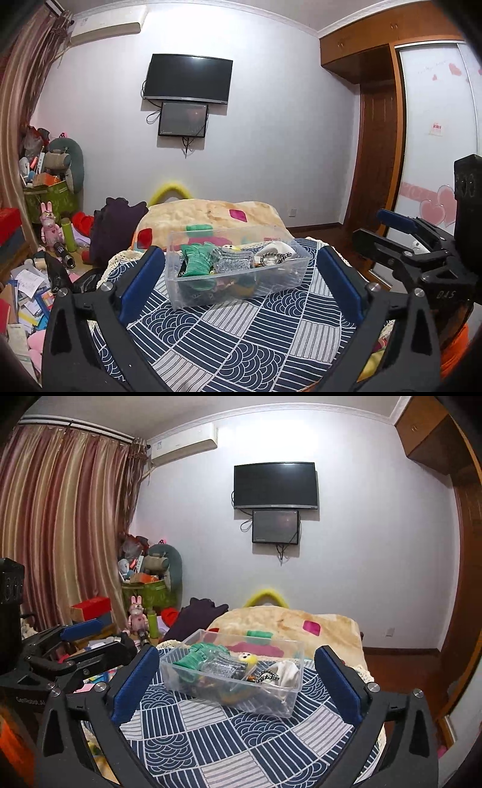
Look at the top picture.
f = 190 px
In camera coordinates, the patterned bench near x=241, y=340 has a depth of 20.6 centimeters.
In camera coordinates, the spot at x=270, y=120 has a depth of 166.9 centimeters.
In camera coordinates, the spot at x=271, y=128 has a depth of 168.9 centimeters.
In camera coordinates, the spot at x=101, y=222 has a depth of 63.7 centimeters.
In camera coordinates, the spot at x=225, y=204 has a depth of 97.7 centimeters.
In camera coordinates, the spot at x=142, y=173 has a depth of 143.7 centimeters.
